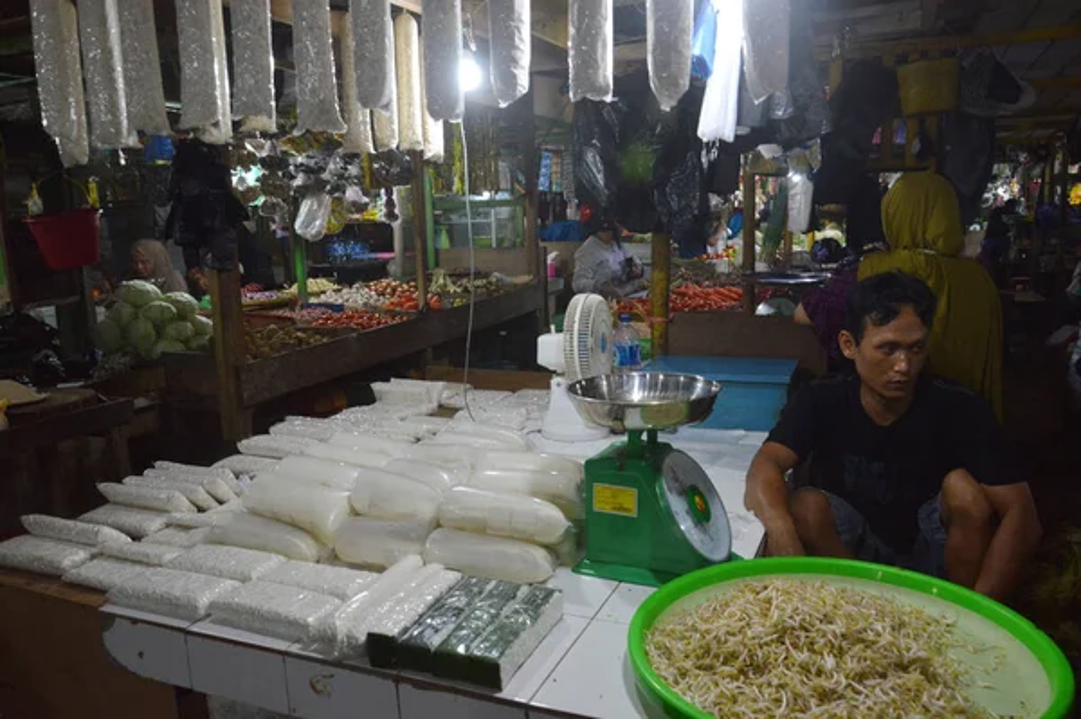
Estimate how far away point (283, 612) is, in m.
1.905
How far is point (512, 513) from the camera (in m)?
2.117
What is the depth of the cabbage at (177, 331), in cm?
548.4
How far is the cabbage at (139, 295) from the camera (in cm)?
559.4
